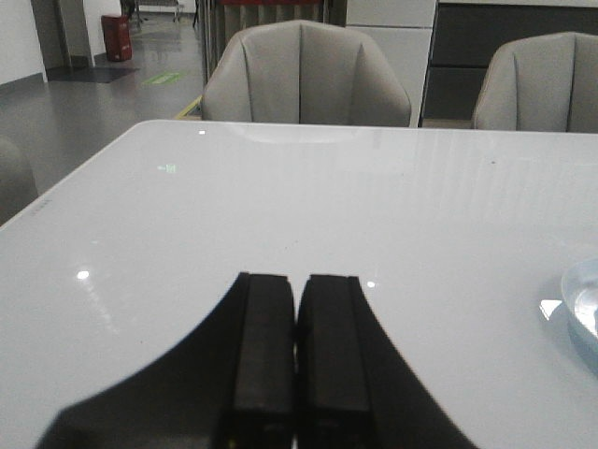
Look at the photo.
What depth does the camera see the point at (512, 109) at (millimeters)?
1024 mm

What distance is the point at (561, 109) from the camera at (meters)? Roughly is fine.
1.05 m

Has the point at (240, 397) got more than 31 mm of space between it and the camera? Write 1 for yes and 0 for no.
1

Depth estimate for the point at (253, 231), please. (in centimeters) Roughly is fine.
51 cm

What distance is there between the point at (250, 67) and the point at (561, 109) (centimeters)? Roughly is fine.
72 cm

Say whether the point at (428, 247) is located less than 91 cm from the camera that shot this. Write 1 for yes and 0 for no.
1

